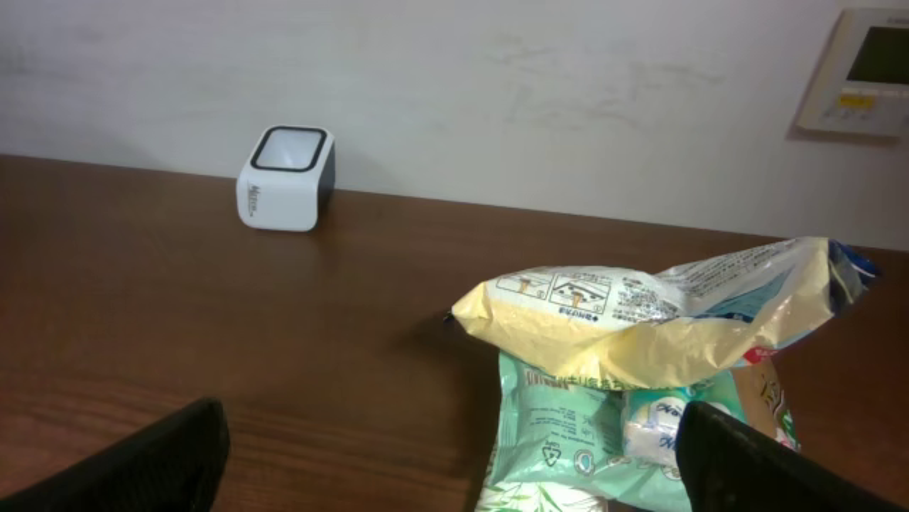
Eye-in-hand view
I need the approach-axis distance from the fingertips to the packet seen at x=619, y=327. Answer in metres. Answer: approx. 0.139 m
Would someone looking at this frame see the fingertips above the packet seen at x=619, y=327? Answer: no
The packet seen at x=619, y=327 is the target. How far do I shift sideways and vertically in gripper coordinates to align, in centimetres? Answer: right by 9.1 cm; down by 6.8 cm
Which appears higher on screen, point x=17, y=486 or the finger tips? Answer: the finger tips
